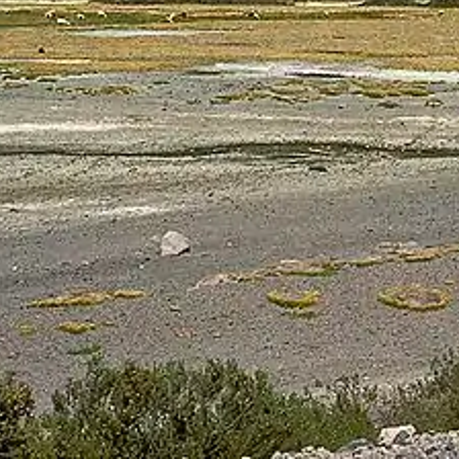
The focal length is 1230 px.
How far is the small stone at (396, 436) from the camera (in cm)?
749.6
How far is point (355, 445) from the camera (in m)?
7.617
